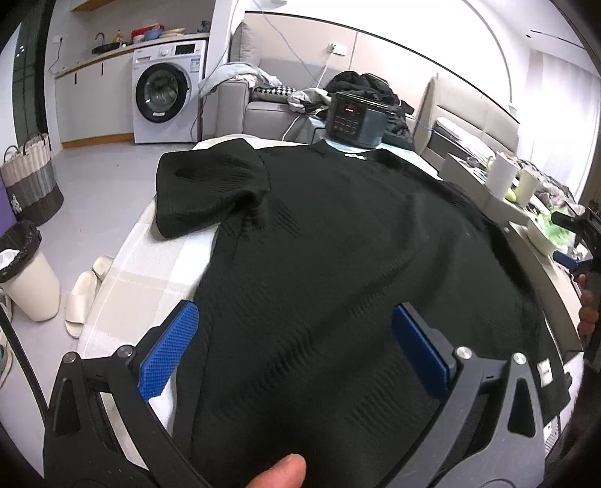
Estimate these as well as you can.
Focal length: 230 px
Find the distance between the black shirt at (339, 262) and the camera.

roughly 27.6cm

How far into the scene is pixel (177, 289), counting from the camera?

roughly 22.4cm

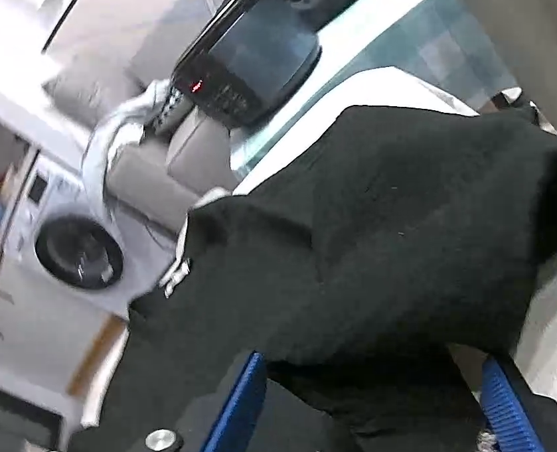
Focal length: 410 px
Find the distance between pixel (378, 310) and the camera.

roughly 12.5cm

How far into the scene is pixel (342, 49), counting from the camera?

roughly 78.4cm

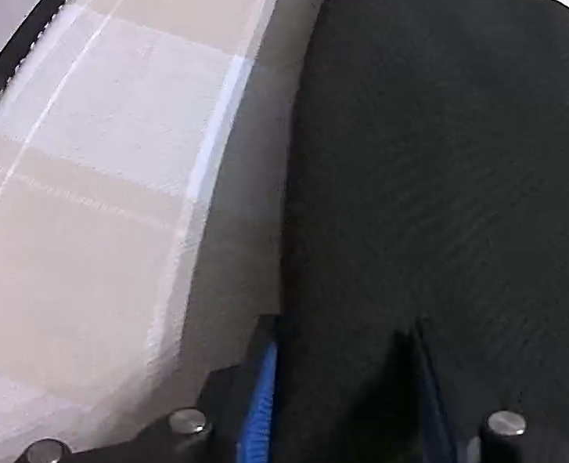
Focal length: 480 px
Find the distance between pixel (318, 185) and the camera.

roughly 16.3cm

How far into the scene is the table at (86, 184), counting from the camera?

roughly 14.9cm

